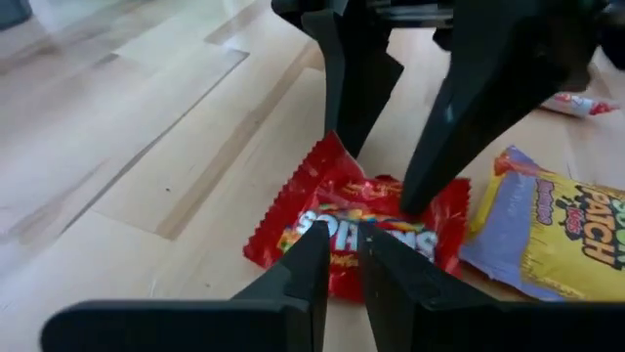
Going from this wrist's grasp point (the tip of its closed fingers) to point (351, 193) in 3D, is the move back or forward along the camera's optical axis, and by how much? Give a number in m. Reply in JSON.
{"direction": "forward", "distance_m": 0.030}

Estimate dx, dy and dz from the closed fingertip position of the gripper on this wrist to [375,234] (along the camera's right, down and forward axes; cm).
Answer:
(0.8, -0.3, -1.6)

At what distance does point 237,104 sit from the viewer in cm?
19.2

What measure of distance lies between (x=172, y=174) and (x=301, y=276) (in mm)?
110

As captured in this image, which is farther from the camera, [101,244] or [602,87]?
[602,87]

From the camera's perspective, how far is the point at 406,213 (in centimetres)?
12.6

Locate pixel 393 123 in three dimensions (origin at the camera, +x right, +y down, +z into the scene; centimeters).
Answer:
(4.7, -3.3, 19.1)

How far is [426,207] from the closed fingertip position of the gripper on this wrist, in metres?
0.039

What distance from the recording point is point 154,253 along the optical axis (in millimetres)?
124

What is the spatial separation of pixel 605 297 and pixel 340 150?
11.4 centimetres

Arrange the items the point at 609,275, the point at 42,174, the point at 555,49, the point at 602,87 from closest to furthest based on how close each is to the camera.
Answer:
the point at 555,49 → the point at 609,275 → the point at 42,174 → the point at 602,87

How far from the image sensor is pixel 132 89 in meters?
0.195

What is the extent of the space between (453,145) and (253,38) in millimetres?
196

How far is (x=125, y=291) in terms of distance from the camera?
11.4 cm

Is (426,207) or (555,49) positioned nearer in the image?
(555,49)

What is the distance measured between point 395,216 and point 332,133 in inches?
1.99

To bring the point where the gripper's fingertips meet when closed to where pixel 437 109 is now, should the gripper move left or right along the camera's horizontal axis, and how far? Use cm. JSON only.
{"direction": "right", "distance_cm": 3.4}

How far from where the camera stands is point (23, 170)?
0.146m

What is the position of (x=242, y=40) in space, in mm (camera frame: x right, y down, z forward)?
(-57, -109, 247)

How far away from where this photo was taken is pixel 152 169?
0.153 m

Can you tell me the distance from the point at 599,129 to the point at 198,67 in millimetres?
268

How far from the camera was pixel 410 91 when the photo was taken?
21.7 cm

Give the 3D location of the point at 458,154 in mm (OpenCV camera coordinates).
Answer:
(52, -9, 116)

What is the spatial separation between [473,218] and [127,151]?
0.172 metres

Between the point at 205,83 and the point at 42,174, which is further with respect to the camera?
the point at 205,83

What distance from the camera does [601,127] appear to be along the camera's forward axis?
0.671 feet

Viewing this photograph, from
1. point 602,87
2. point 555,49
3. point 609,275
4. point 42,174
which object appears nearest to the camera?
point 555,49
